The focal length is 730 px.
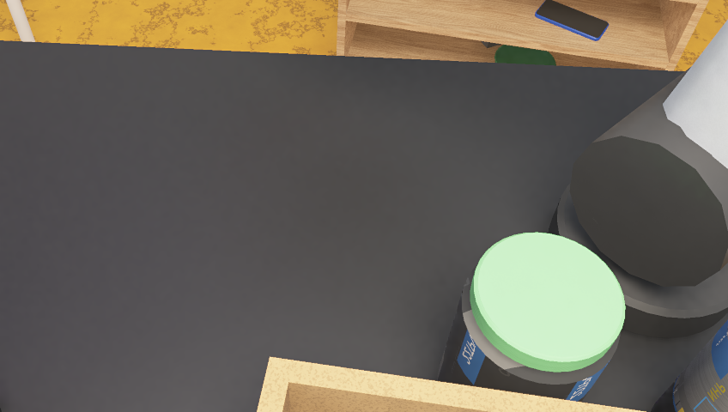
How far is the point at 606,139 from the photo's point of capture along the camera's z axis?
442mm

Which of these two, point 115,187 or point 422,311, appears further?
point 115,187

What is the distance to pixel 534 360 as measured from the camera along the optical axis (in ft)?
1.19

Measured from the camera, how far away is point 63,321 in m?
0.49

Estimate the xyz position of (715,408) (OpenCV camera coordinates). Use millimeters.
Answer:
(192, 111, 398)

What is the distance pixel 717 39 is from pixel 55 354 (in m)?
0.45

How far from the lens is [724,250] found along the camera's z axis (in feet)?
1.37

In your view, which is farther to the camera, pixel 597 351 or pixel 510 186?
pixel 510 186

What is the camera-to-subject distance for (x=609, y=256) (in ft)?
1.62

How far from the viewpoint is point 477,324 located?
15.00 inches

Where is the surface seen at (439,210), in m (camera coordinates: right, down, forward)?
(0.060, 0.004, 0.573)

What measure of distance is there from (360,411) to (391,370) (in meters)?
0.12

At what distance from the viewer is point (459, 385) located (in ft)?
1.15

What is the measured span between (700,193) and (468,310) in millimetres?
149

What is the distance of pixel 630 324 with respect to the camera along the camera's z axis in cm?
50.4

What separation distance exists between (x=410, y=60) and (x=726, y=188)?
13.57 inches

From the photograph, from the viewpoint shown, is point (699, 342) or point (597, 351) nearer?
point (597, 351)
